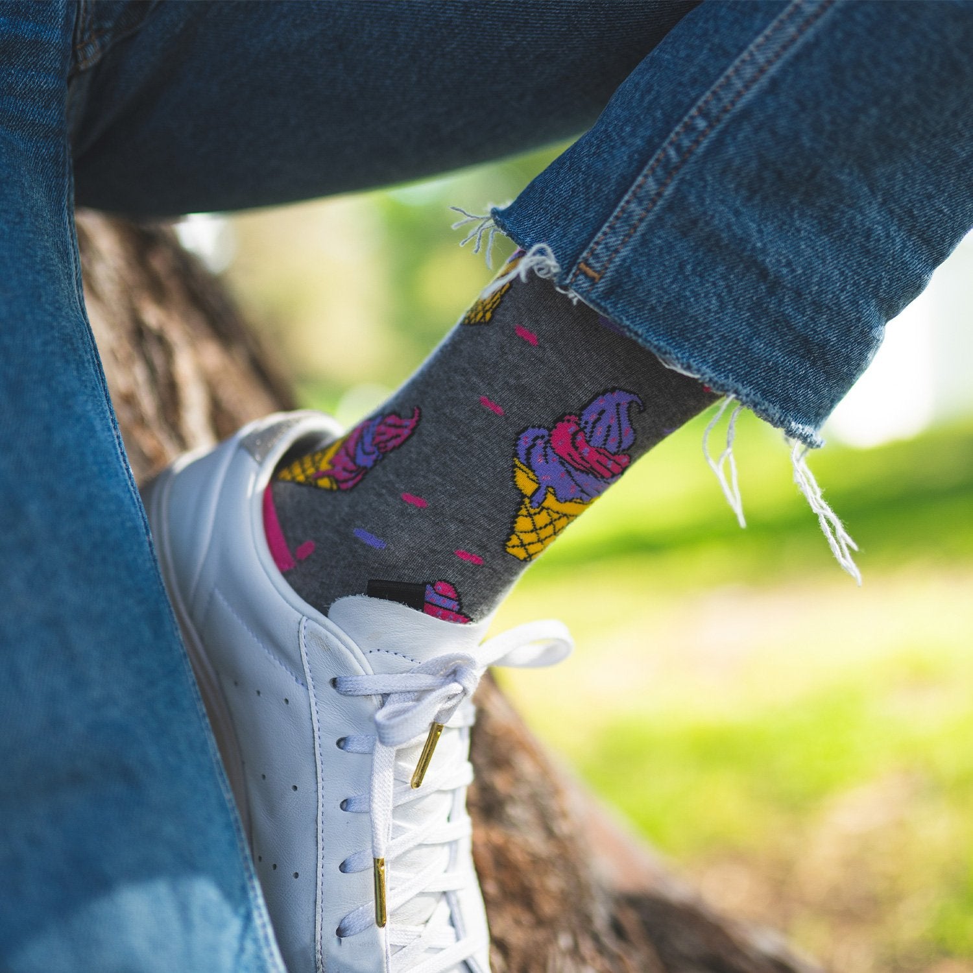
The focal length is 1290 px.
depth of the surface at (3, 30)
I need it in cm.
around 45.7 centimeters
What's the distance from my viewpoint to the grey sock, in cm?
around 49.9 centimeters
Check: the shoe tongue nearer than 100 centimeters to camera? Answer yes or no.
yes
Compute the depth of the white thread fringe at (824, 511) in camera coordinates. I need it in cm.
around 47.6 centimeters
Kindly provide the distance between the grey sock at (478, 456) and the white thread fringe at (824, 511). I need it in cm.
around 13.1 centimeters
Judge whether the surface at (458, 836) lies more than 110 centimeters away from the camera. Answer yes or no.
no
